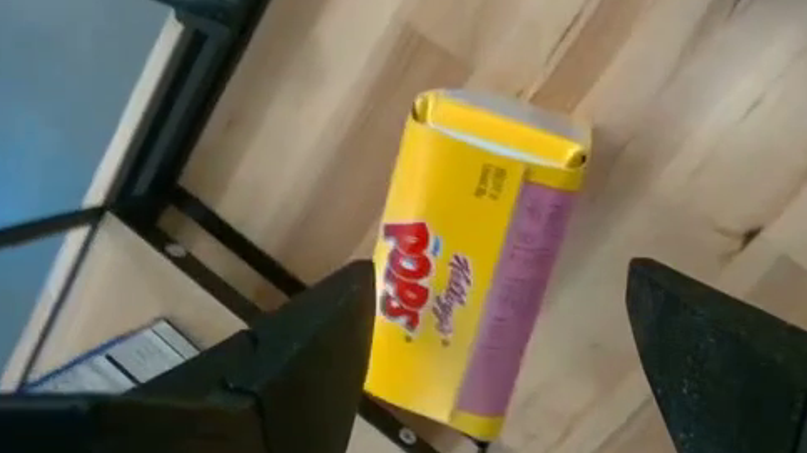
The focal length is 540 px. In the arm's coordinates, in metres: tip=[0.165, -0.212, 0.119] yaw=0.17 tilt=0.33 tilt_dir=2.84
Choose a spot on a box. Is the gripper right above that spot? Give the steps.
Box: at (482, 279)
Spot straight below the gripper: (508, 272)
Gap right in the image ~ -0.005 m
Gap up in the image ~ -0.002 m
Image right, in the arm's axes = (cos(yaw), sin(yaw)) = (cos(0.17), sin(0.17)) = (0.986, 0.169)
Image up, in the arm's axes = (-sin(yaw), cos(yaw)) = (-0.169, 0.986)
Move = gap right * image right + gap up * image up = -0.005 * (0.986, 0.169) + (-0.002) * (-0.169, 0.986) = (-0.005, -0.003) m
Goal = tip + move = (0.165, -0.212) + (-0.005, -0.003) = (0.160, -0.215) m
Distance to move = sqrt((-0.005)**2 + (-0.003)**2) = 0.006 m
Lined up (within 0.02 m)? 0.006 < 0.02, so yes
